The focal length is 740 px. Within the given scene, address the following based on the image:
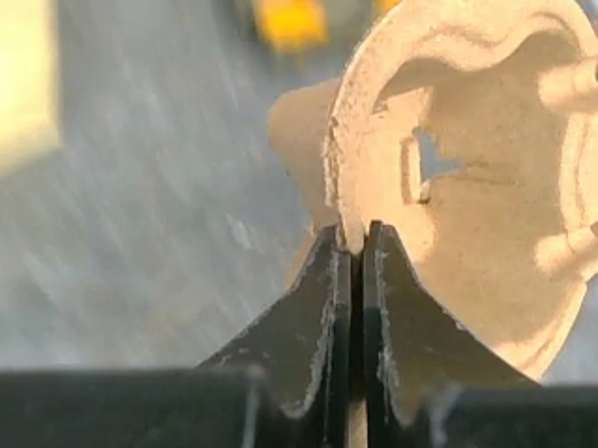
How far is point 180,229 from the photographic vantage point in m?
0.455

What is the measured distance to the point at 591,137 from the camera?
0.621 feet

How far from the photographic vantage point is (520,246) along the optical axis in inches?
7.99

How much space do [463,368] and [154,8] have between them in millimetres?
463

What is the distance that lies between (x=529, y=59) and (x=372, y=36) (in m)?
0.072

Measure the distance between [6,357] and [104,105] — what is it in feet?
0.518

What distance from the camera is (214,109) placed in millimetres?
486

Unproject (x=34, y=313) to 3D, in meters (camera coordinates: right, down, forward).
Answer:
(-0.143, 0.048, 0.420)

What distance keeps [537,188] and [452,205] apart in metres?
0.027

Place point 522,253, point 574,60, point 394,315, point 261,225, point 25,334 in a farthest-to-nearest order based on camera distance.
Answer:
point 261,225 → point 25,334 → point 522,253 → point 574,60 → point 394,315

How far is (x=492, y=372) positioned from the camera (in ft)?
0.264

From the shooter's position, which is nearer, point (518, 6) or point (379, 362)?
point (379, 362)

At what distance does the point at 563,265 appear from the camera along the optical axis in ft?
0.669

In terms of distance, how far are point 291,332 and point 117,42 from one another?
16.91 inches

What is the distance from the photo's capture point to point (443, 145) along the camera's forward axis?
0.687 feet

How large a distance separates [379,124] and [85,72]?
0.330 m

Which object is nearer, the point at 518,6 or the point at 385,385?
the point at 385,385

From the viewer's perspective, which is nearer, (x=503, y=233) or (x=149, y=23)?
(x=503, y=233)

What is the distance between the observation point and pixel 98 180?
45.2 cm

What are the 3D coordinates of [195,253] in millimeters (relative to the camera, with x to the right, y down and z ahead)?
(-61, 17, 452)

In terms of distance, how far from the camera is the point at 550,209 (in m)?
0.194

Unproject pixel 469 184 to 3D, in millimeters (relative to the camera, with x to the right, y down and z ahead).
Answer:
(49, -11, 208)

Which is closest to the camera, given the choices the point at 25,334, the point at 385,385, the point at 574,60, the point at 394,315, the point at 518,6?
the point at 385,385
